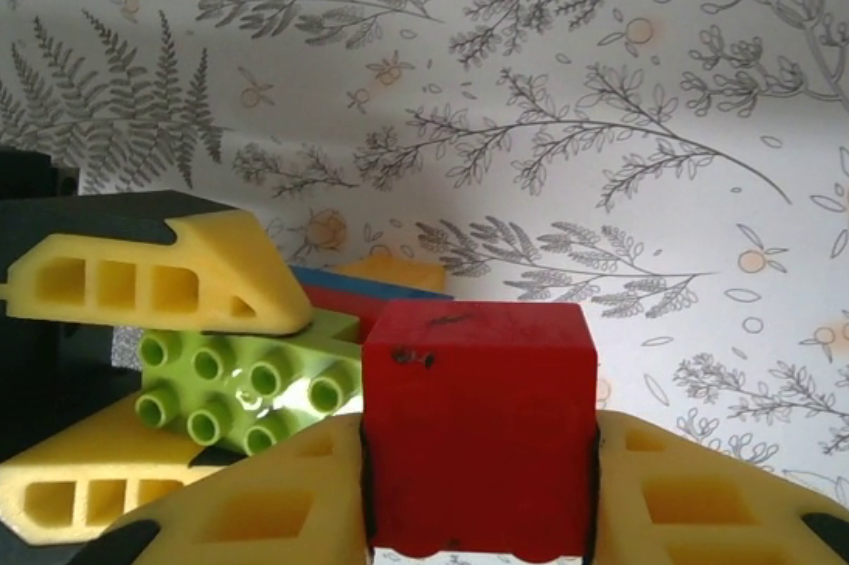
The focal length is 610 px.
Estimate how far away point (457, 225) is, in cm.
23.9
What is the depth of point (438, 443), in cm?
8.1
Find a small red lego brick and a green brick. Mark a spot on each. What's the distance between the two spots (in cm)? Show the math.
Small red lego brick: pixel (477, 388), depth ≈ 8.0 cm
Green brick: pixel (239, 395), depth ≈ 14.5 cm
Difference across the image ≈ 6.0 cm
Depth difference = 14.5 - 8.0 = 6.5 cm
Straight-line distance = √(difference across the image² + depth difference²) = √(6.0² + 6.5²) = 8.8 cm
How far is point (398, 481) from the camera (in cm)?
8.3
